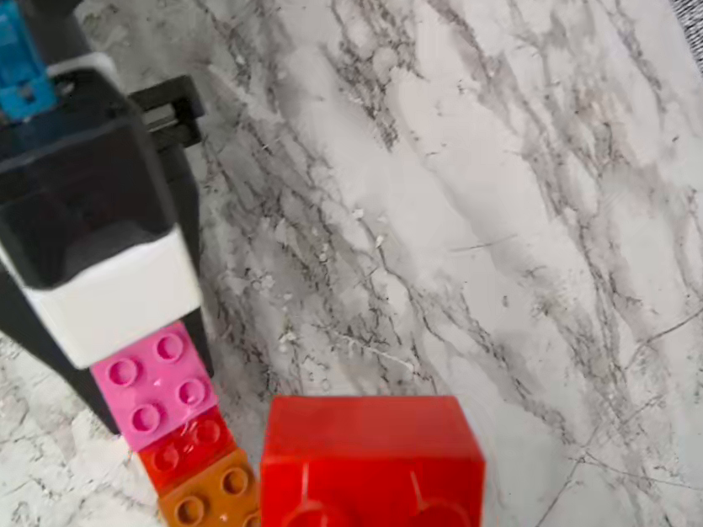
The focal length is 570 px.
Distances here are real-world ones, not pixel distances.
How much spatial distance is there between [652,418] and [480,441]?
0.14m

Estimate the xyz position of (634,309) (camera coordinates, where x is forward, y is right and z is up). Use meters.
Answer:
(0.393, 0.201, -0.030)

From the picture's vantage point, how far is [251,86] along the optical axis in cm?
32.7

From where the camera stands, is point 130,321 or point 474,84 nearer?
point 130,321

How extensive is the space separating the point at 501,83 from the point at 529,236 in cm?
10.6

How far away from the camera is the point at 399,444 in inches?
3.15

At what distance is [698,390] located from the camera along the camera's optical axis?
39.6cm

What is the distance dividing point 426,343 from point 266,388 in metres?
0.10

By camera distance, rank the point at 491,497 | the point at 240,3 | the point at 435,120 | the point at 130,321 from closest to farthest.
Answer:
the point at 130,321
the point at 491,497
the point at 240,3
the point at 435,120

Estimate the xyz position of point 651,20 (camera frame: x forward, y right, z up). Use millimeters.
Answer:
(484, 260, 195)

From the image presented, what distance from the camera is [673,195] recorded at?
438 millimetres

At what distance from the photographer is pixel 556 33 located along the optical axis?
0.44 m

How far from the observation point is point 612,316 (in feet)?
1.26

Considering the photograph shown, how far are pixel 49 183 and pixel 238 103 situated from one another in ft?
0.72

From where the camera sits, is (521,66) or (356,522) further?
(521,66)

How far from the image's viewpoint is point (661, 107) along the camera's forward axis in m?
0.46

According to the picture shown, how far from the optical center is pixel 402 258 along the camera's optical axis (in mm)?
335

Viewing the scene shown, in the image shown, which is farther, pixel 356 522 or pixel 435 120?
pixel 435 120

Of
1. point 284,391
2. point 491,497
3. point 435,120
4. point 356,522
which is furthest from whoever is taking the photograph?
point 435,120

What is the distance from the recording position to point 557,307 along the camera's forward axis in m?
0.37

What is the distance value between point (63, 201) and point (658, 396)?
0.39 metres

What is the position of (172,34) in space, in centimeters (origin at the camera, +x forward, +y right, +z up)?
(31.7, -9.8, 11.7)

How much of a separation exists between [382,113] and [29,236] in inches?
10.61
